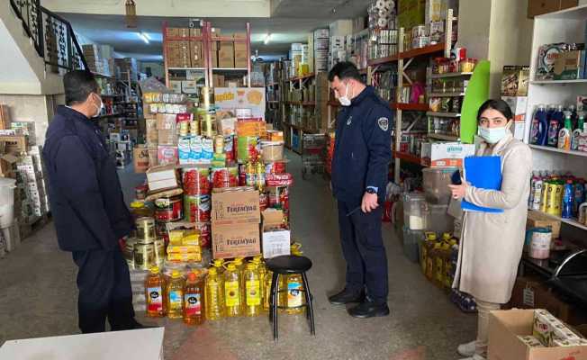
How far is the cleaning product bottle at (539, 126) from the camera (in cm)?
335.7
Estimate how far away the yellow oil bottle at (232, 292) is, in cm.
325.8
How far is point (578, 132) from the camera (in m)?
3.055
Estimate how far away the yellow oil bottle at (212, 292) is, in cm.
327.0
